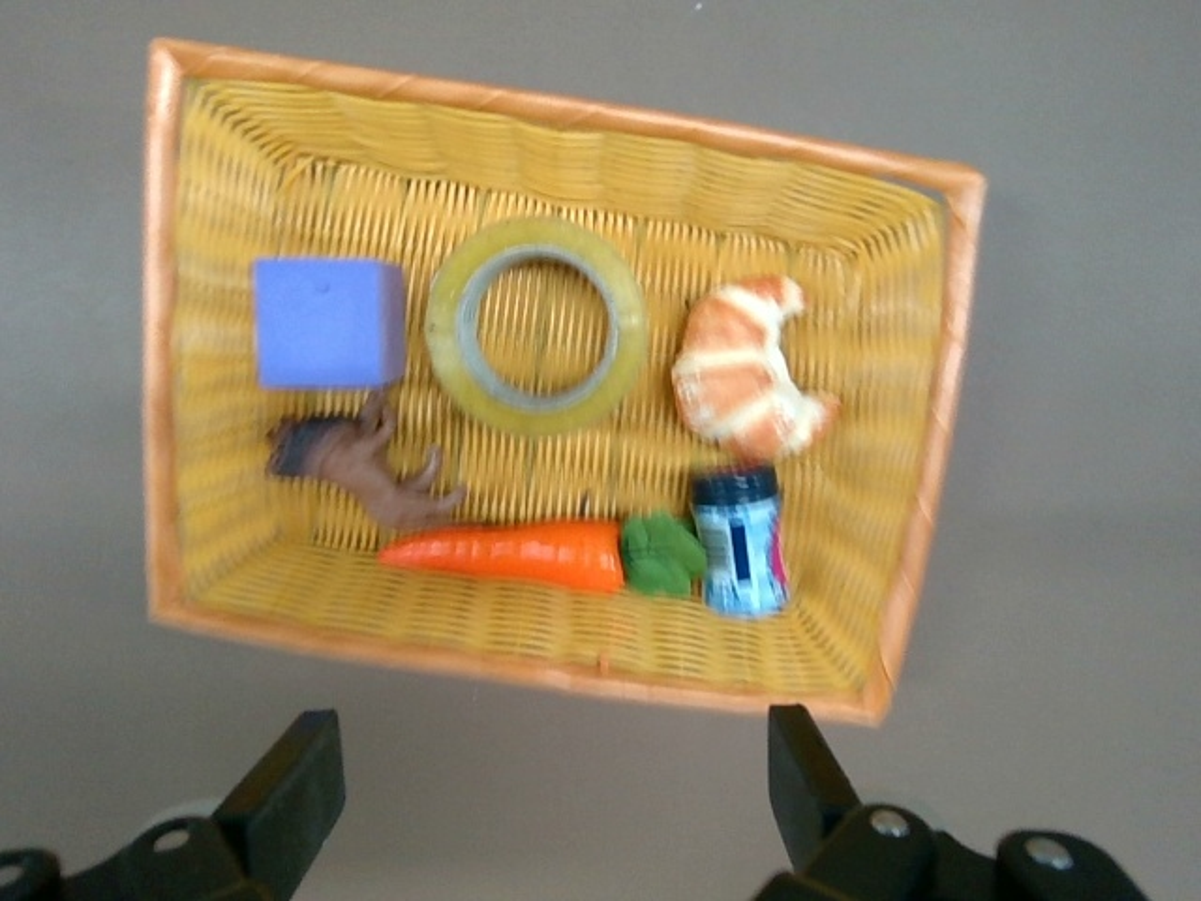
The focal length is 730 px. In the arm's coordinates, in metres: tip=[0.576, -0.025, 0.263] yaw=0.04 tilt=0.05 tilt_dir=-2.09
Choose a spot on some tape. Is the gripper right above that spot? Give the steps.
Tape: pixel (515, 243)
Where the gripper would land: (593, 482)
Error right in the image ≈ -0.036 m
Error up in the image ≈ 0.133 m
Image right, in the arm's axes = (cos(yaw), sin(yaw)) = (cos(0.04), sin(0.04)) = (0.999, 0.040)
Image up, in the arm's axes = (-sin(yaw), cos(yaw)) = (-0.040, 0.999)
Move = error right × image right + error up × image up = -0.036 × (0.999, 0.040) + 0.133 × (-0.040, 0.999) = (-0.041, 0.131) m
Goal = tip + move = (0.576, -0.025) + (-0.041, 0.131) = (0.535, 0.106) m
Distance to move = √((-0.041)² + 0.131²) = 0.137 m
Lined up (within 0.02 m)? 0.137 ≥ 0.02, so no
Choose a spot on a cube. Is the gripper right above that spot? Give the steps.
Cube: pixel (327, 314)
Where the gripper would land: (593, 482)
Error right in the image ≈ -0.126 m
Error up in the image ≈ 0.098 m
Image right, in the arm's axes = (cos(yaw), sin(yaw)) = (cos(0.04), sin(0.04)) = (0.999, 0.040)
Image up, in the arm's axes = (-sin(yaw), cos(yaw)) = (-0.040, 0.999)
Move = error right × image right + error up × image up = -0.126 × (0.999, 0.040) + 0.098 × (-0.040, 0.999) = (-0.130, 0.093) m
Goal = tip + move = (0.576, -0.025) + (-0.130, 0.093) = (0.446, 0.068) m
Distance to move = √((-0.130)² + 0.093²) = 0.160 m
Lined up (within 0.02 m)? 0.160 ≥ 0.02, so no
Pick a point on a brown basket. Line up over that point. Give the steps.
Brown basket: pixel (276, 154)
Where the gripper would land: (593, 482)
Error right in the image ≈ -0.167 m
Error up in the image ≈ 0.184 m
Image right, in the arm's axes = (cos(yaw), sin(yaw)) = (cos(0.04), sin(0.04)) = (0.999, 0.040)
Image up, in the arm's axes = (-sin(yaw), cos(yaw)) = (-0.040, 0.999)
Move = error right × image right + error up × image up = -0.167 × (0.999, 0.040) + 0.184 × (-0.040, 0.999) = (-0.174, 0.177) m
Goal = tip + move = (0.576, -0.025) + (-0.174, 0.177) = (0.402, 0.152) m
Distance to move = √((-0.174)² + 0.177²) = 0.248 m
Already lined up (within 0.02 m)? 0.248 ≥ 0.02, so no
